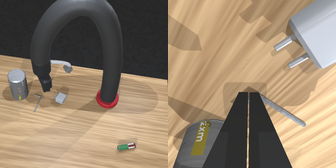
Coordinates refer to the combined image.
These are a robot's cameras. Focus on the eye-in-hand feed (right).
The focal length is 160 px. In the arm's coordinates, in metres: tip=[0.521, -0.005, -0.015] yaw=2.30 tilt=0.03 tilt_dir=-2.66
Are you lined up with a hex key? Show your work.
Hex key: at (281, 110)
Where the gripper would land: (248, 76)
Error right in the image ≈ 0.034 m
Error up in the image ≈ -0.042 m
Image right, in the arm's axes = (cos(yaw), sin(yaw)) = (cos(2.30), sin(2.30)) = (-0.666, 0.746)
Image up, in the arm's axes = (-sin(yaw), cos(yaw)) = (-0.746, -0.666)
Move = error right × image right + error up × image up = 0.034 × (-0.666, 0.746) + (-0.042) × (-0.746, -0.666) = (0.009, 0.053) m
New position = tip + move = (0.521, -0.005) + (0.009, 0.053) = (0.530, 0.048) m
Length of the move = √(0.009² + 0.053²) = 0.054 m
Lined up (within 0.02 m)? 0.054 ≥ 0.02, so no
